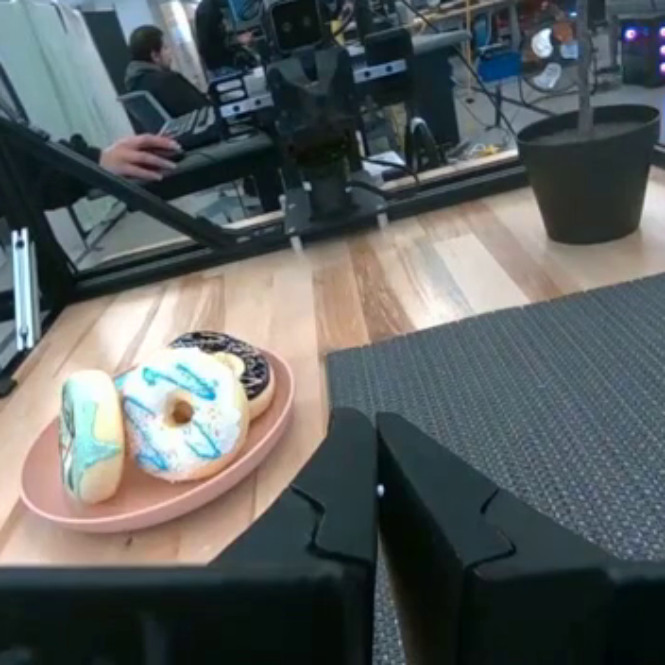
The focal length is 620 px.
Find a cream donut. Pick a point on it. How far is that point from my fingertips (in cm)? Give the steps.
Where the fingertips would meet: at (373, 436), depth: about 10.9 cm
Cream donut: at (184, 392), depth: about 37.1 cm
Ahead = object depth - fingertip depth = 37.1 - 10.9 = 26.2 cm
Right of the fingertips: about -8.9 cm
Down from the fingertips: about 1.8 cm
Distance = sqrt(ahead^2 + right^2 + down^2) = sqrt(26.2^2 + (-8.9)^2 + 1.8^2) = 27.7 cm
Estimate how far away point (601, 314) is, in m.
0.437
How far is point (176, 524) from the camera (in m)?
0.361
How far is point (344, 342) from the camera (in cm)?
50.0
